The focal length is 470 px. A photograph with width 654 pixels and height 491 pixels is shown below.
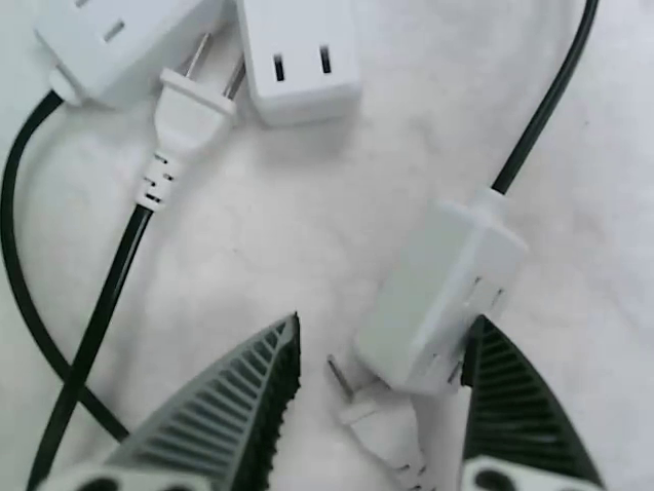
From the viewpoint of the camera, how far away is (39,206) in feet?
0.44

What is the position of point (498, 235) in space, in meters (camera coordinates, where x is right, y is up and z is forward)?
(0.042, 0.002, 0.117)

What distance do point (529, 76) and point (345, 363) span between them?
0.302 feet

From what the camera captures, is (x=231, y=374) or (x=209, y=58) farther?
(x=209, y=58)

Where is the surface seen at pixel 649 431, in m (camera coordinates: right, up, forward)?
(0.088, -0.051, 0.130)

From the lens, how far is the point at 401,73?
0.12m

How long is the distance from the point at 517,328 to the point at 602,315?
0.074ft

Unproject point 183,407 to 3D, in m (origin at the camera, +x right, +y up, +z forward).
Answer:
(-0.029, -0.033, 0.094)

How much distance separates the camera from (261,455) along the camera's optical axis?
3.64 inches

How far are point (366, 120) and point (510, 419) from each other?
3.13 inches

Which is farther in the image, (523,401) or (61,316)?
(61,316)

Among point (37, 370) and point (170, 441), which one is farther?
point (37, 370)

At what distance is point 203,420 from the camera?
0.301ft

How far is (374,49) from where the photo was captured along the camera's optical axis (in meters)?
0.12

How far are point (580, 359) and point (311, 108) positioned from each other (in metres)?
0.10

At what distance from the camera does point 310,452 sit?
0.454ft

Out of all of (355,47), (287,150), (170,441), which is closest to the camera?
(170,441)

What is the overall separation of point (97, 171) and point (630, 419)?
16.4cm

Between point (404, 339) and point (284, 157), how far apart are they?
2.29 inches

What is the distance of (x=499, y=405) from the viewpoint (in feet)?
0.31

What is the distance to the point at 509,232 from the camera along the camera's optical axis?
0.390ft

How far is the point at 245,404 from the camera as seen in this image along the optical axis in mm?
97

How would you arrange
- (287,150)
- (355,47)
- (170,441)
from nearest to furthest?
(170,441) → (355,47) → (287,150)
